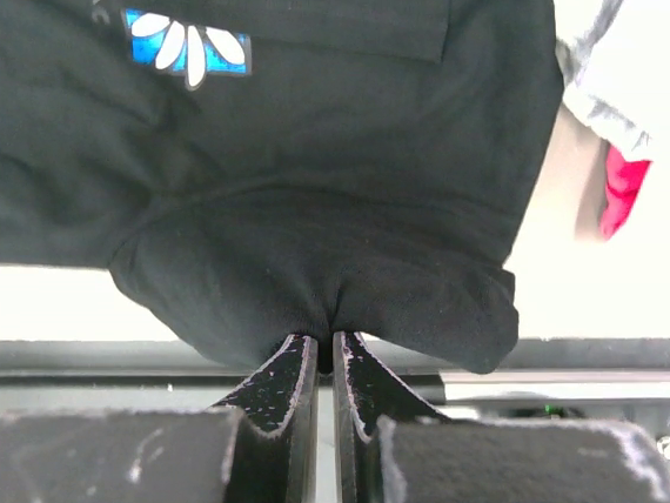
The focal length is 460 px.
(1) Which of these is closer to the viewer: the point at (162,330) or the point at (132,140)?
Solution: The point at (132,140)
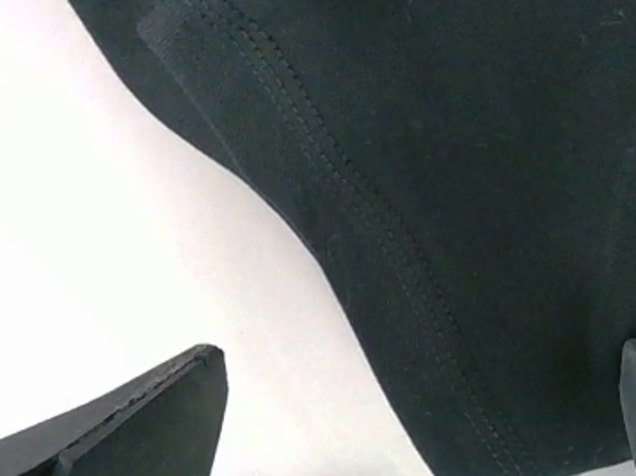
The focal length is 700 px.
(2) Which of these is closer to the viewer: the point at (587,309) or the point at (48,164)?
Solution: The point at (587,309)
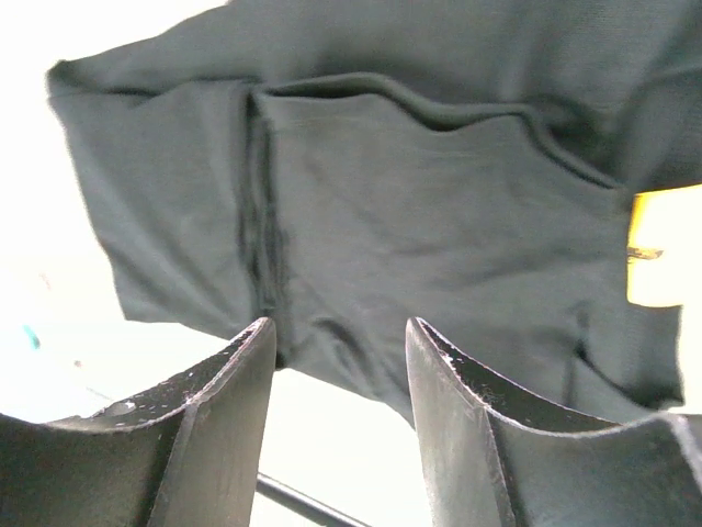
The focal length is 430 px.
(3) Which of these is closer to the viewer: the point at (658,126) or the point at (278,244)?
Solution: The point at (658,126)
